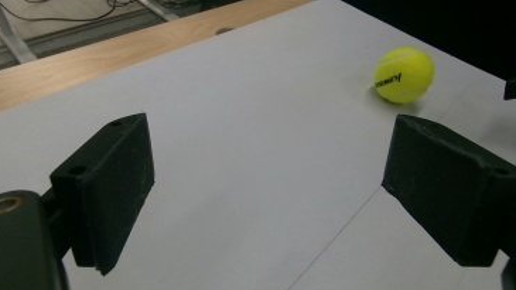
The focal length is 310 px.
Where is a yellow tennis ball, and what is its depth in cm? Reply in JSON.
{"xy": [405, 74], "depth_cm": 34.9}
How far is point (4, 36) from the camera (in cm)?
143.3
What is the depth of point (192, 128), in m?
0.312
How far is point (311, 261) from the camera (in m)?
0.236
